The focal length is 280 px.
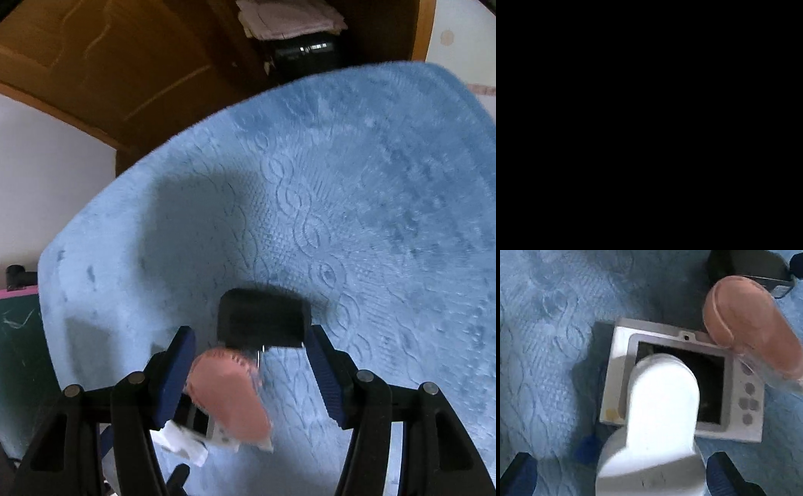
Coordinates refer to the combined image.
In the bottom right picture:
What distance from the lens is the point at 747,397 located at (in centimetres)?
14.3

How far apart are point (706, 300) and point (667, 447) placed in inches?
3.01

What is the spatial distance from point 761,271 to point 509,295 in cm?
16.5

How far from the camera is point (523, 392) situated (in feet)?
0.48

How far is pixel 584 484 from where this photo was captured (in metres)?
0.14

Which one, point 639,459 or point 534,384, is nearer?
point 639,459

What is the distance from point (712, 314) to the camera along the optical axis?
134 millimetres

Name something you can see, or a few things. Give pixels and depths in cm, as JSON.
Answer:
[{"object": "black box", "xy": [760, 263], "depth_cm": 16.3}, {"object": "white plastic holder", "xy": [654, 438], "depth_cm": 11.2}]

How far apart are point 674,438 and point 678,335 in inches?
2.19

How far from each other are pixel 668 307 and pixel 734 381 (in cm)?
6.3

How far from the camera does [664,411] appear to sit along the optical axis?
109 millimetres

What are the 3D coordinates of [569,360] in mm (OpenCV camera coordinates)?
(-47, -7, 154)

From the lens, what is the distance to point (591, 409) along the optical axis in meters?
0.15

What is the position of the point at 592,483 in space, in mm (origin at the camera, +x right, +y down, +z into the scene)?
(-31, 61, 139)

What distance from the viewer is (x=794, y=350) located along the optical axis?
0.14m

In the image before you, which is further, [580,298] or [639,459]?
[580,298]

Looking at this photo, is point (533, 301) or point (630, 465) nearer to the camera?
point (630, 465)

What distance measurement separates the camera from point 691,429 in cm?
11.4
